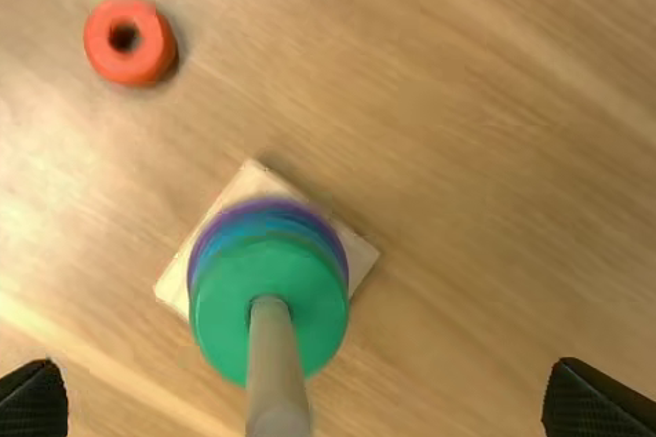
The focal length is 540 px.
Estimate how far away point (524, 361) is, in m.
0.307
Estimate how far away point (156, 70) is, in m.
0.266
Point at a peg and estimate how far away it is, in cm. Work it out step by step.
Location: (273, 357)
Edges: (247, 378), (303, 378)
Apparent size = 303 - 247 = 56 px
Real size ≈ 1.3 cm
Depth = focal length * real size / apparent size = 540 * 1.3 / 56 = 12.5 cm
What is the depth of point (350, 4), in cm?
28.8
